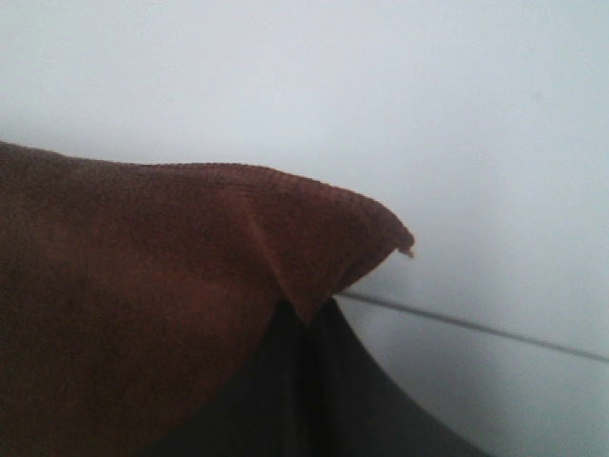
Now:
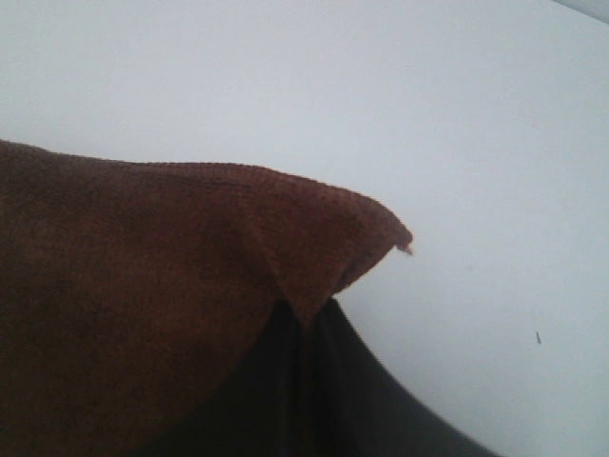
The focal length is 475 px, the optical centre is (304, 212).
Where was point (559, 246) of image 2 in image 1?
out of view
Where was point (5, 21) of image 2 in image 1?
out of view
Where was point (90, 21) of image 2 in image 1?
out of view
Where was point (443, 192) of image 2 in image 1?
[503, 26]
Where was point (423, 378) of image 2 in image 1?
[491, 231]
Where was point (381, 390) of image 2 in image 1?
on the gripper
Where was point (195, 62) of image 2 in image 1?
out of view
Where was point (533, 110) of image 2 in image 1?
out of view
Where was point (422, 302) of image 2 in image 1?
[484, 152]
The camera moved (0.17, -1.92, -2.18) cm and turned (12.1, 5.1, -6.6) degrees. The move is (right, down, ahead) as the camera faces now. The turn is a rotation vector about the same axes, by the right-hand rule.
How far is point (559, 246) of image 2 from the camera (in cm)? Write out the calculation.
Match in image 1: out of view, so can't triangulate
Depth by eye ~ 31.1 cm
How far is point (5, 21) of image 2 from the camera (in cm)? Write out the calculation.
Match in image 1: out of view, so can't triangulate
Depth by eye ~ 29.1 cm
